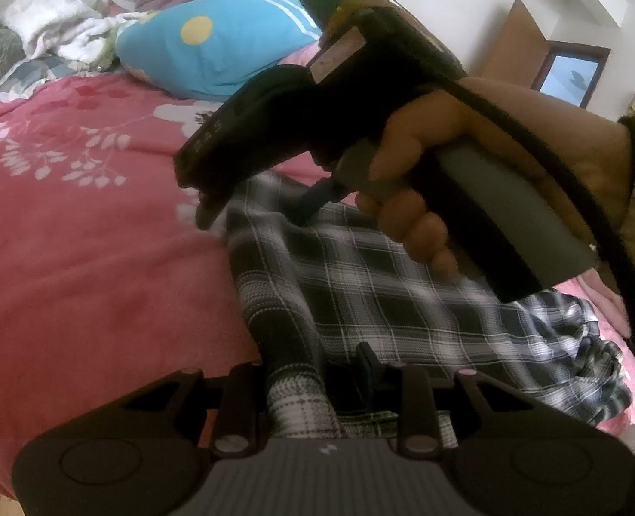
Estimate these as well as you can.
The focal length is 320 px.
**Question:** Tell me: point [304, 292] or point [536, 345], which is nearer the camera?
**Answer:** point [304, 292]

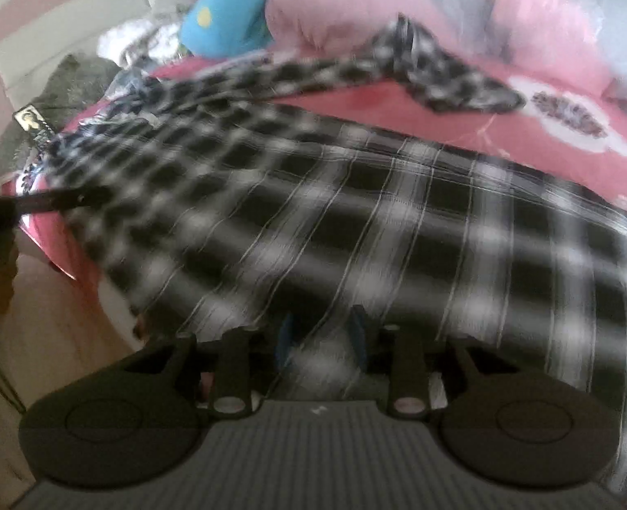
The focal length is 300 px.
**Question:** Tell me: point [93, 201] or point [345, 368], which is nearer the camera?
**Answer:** point [345, 368]

